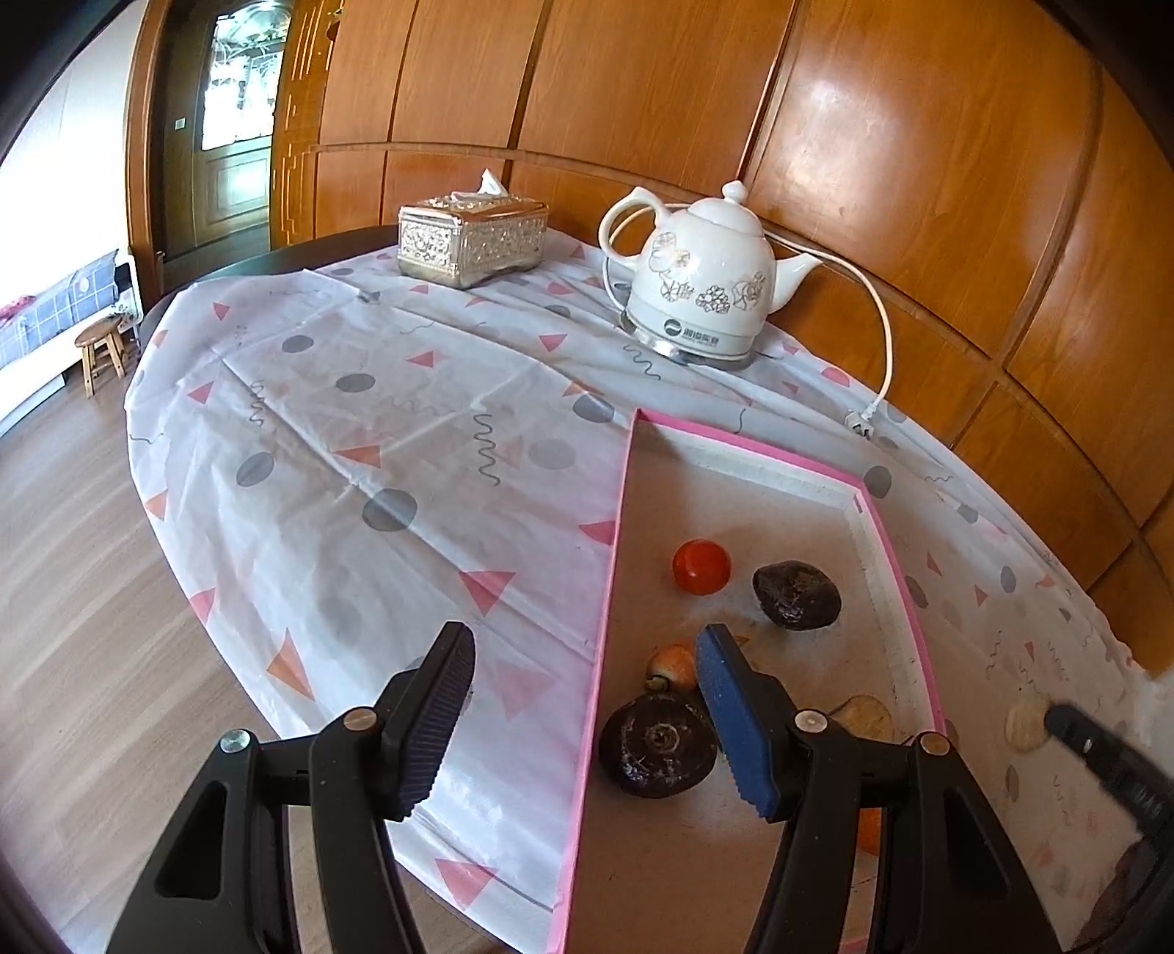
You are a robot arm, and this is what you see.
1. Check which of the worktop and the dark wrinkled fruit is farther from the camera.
worktop
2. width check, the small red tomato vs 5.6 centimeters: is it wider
no
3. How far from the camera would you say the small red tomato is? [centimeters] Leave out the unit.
21.2
